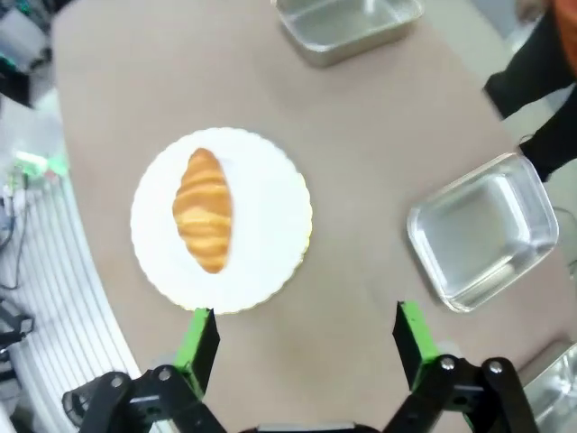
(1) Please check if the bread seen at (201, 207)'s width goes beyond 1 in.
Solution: yes
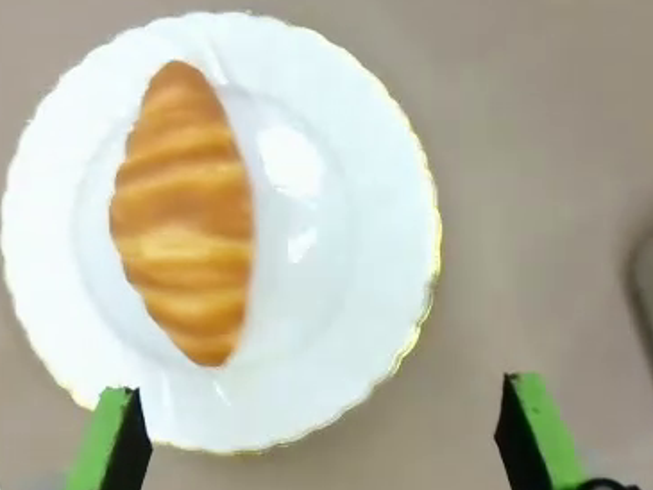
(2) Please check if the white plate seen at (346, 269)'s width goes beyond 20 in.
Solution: no
